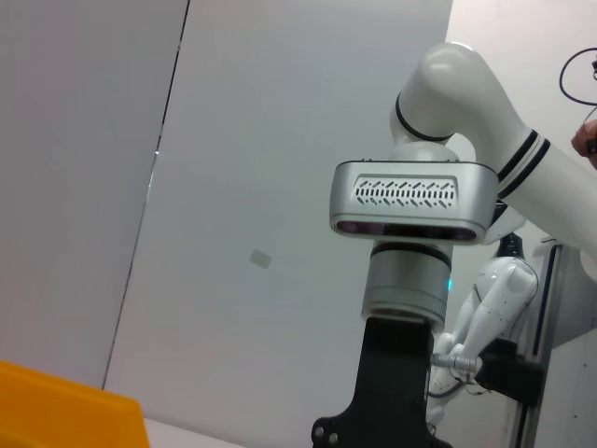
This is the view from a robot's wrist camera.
1. Is the surface at [265, 247] more in the foreground than the surface at [570, 269]? (yes/no)
yes
2. Work out how far the surface at [300, 89] is from the camera's viewpoint.
The surface at [300, 89] sits about 84.2cm away.
3. I need to know which is nearer the camera, the surface at [118, 315] or the surface at [514, 250].
The surface at [118, 315] is closest.
4. What distance is the surface at [120, 153] from the camera at?
77.7cm or so.
5. Guess how far the surface at [127, 224] is from the lens.
The surface at [127, 224] sits about 83.0cm away.
6. Can you measure the surface at [514, 250] to the surface at [570, 269]?
Around 19.1cm, point to point.
7. How far do you reckon the surface at [300, 89] is from the surface at [265, 247]?
Around 24.1cm.
